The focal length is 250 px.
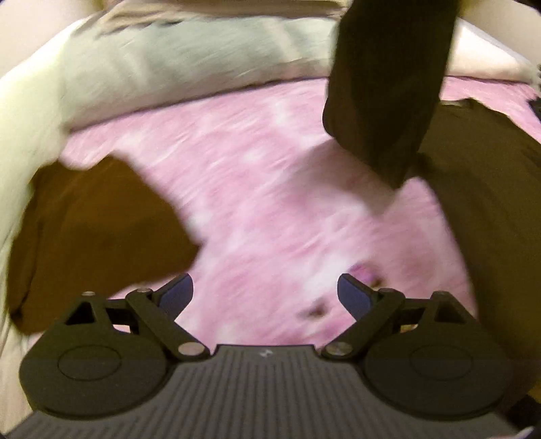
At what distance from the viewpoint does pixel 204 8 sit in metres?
0.413

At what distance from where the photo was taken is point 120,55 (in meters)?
0.401

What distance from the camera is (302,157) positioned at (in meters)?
0.388

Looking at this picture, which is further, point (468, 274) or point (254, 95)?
point (254, 95)

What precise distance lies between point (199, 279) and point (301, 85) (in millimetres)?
445

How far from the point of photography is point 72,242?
11.17 inches

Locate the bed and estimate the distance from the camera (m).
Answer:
[270,202], 0.347 m

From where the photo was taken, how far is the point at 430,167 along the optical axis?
1.115ft

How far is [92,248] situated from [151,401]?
328 mm

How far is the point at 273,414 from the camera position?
0.130ft

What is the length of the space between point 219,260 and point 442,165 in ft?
1.231

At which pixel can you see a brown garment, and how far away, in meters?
(94, 229), 0.293 meters

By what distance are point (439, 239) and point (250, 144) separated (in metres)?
0.333

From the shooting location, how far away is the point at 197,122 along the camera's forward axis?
1.479 ft

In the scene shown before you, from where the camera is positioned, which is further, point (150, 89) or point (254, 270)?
point (150, 89)

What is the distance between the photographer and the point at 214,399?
0.043 metres

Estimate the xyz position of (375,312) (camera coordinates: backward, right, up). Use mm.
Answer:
(-78, 37, -34)

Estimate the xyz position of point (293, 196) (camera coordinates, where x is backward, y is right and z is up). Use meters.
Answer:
(-0.350, 0.035, 0.028)

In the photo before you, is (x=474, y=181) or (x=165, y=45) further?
(x=165, y=45)
